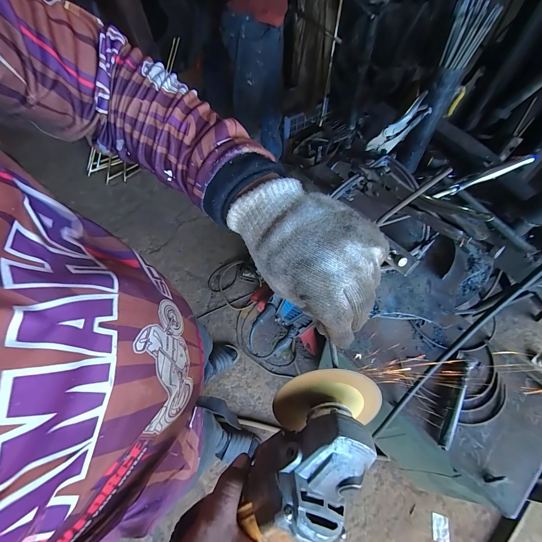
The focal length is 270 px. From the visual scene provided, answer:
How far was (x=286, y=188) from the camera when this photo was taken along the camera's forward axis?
0.221 meters

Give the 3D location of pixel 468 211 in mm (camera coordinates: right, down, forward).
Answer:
(234, -70, 324)

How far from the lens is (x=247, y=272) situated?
4.601 feet

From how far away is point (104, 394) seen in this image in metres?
0.210

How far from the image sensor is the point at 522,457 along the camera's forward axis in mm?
583

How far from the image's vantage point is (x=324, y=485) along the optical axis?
20.2 cm

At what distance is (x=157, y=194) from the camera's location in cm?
175.0

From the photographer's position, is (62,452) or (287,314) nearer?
(62,452)

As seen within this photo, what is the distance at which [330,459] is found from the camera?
0.658 feet

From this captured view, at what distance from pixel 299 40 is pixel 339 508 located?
5.357 feet

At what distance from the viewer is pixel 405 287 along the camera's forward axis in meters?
0.449

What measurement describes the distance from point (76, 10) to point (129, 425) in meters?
0.336

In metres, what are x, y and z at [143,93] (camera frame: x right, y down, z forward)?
(-0.109, -0.152, 0.233)

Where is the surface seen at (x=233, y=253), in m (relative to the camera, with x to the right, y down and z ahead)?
(-0.206, -0.094, 1.487)

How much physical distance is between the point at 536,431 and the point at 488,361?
159 mm

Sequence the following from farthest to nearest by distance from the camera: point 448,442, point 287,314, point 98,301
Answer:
point 287,314 > point 448,442 > point 98,301

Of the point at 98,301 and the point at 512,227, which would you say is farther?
the point at 512,227

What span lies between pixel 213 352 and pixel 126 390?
0.988 metres

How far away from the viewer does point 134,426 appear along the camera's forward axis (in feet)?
0.738

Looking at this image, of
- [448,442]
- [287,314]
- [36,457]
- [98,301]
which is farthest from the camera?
[287,314]

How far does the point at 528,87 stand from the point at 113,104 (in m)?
0.798

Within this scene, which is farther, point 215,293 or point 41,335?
point 215,293

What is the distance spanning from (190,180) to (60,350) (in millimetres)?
156
